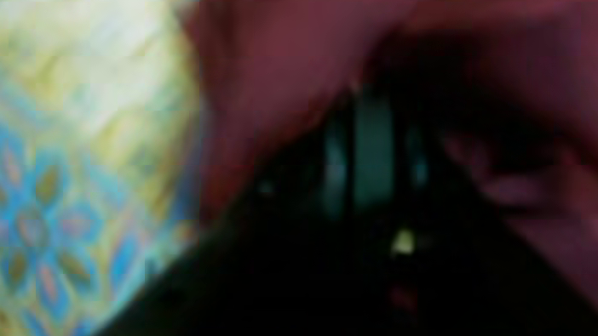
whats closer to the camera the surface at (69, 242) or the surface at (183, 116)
The surface at (183, 116), by the look of it.
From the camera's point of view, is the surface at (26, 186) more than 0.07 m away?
Yep.
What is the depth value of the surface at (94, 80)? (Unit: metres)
Around 0.126 m.
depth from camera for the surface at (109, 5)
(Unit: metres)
The surface at (109, 5) sits about 0.116 m away.
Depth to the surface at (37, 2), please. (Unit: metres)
Looks like 0.124 m.
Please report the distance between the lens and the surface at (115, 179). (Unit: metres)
0.134 m or so.
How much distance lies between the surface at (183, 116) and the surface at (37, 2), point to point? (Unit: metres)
Somewhere around 0.047 m.
